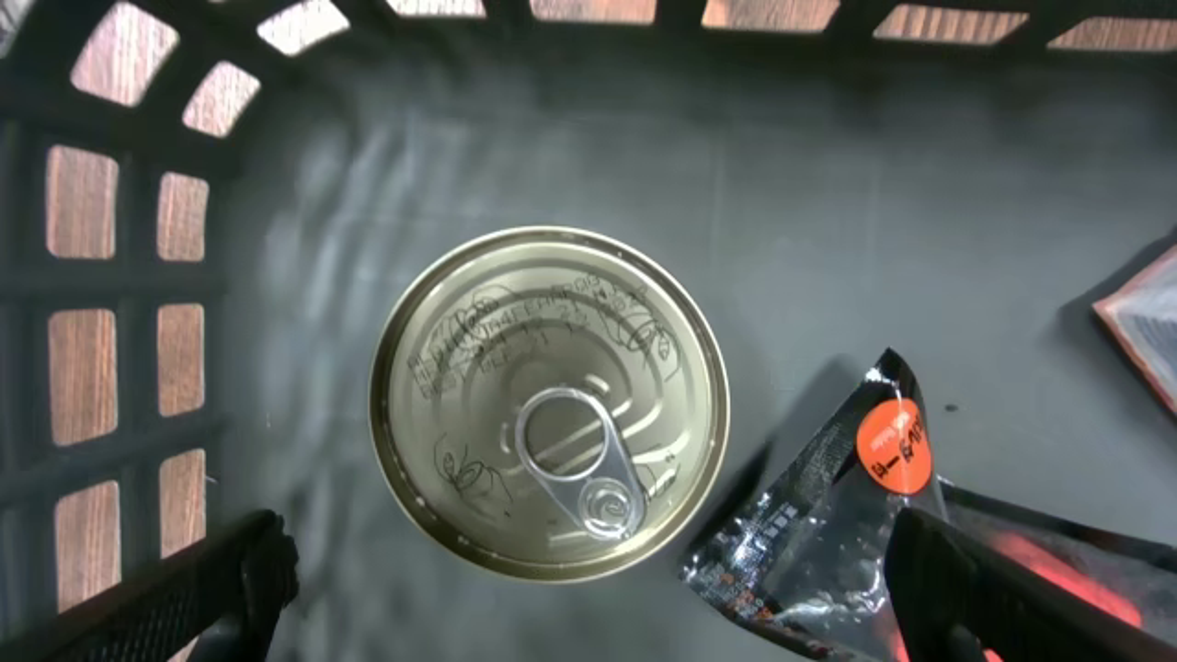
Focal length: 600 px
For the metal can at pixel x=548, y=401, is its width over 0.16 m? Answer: no
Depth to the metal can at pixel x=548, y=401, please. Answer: 5.0 in
